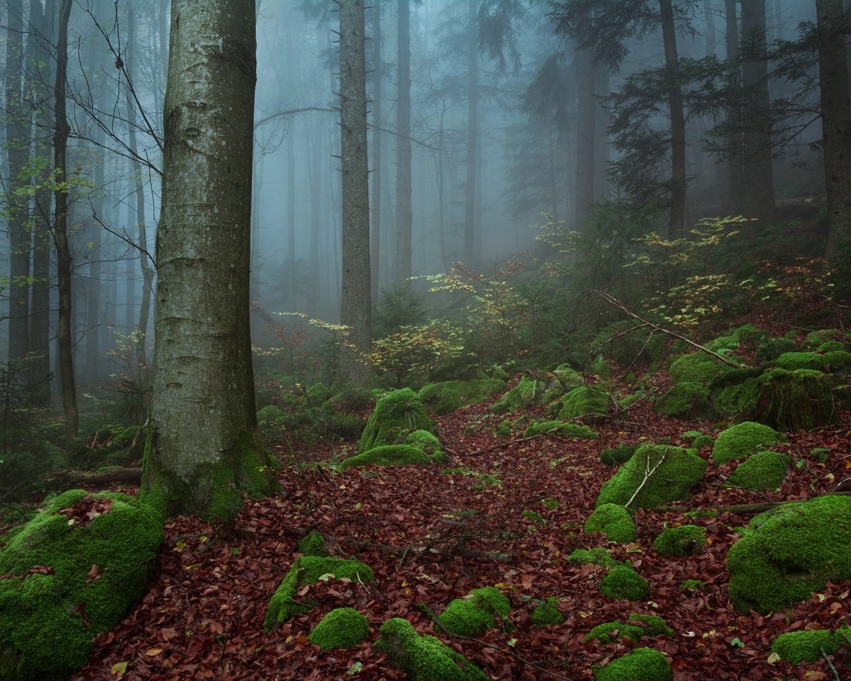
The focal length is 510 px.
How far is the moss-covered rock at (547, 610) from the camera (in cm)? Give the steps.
Edges: (530, 615), (563, 615)
Actual span ~ 21.6 cm
Span in the image = 563 - 530 = 33 px
Depth = focal length * actual span / span in the image = 510 * 21.6 / 33 = 333.8 cm
